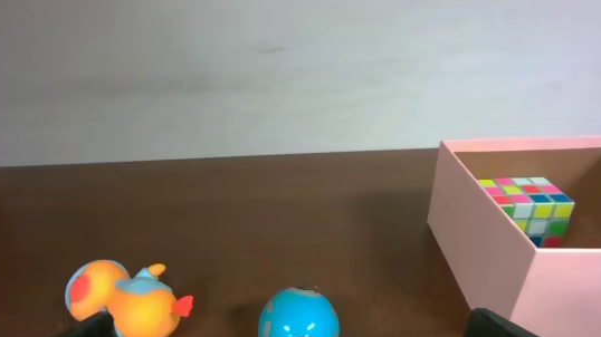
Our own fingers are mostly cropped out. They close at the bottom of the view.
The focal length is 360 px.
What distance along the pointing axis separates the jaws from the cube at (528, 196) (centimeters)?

~25.2 centimeters.

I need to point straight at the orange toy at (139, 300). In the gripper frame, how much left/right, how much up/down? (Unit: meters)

Left: 0.118 meters; down: 0.115 meters.

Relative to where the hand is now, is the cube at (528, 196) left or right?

Right.

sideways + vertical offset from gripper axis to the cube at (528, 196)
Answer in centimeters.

Right: 23.1 centimeters; down: 8.0 centimeters.

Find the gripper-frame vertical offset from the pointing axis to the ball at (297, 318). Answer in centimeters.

Down: 10.6 centimeters.

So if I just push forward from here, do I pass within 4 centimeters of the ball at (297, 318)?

No.

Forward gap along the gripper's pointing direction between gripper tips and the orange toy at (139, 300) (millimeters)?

~141 millimeters.

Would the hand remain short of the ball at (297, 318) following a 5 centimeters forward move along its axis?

Yes.

